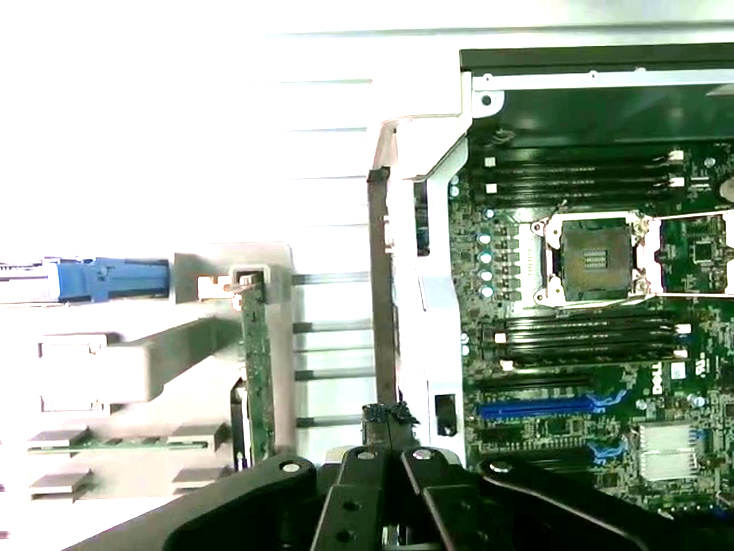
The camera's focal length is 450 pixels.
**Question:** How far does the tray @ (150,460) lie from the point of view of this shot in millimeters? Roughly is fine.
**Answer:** 367

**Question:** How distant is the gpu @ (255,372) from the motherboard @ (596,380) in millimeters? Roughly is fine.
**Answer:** 269

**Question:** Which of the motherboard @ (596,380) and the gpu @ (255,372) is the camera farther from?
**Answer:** motherboard

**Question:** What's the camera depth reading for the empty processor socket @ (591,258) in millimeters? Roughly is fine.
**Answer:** 360

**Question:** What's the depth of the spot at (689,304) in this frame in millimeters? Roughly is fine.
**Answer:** 365

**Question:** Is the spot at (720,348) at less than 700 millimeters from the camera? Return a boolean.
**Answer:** True

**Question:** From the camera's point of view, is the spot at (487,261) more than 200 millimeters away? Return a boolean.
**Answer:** True

